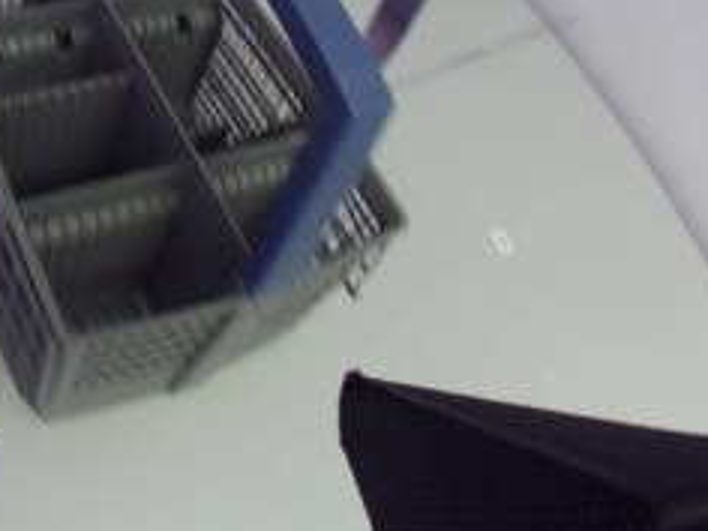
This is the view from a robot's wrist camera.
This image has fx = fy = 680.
distance camera to pixel (223, 280):
0.249 meters
camera depth of pixel (208, 283):
0.260 meters
pixel (211, 181) or pixel (40, 322) farther away:
Pixel (211, 181)
pixel (352, 127) depth from viewpoint:
0.170 meters
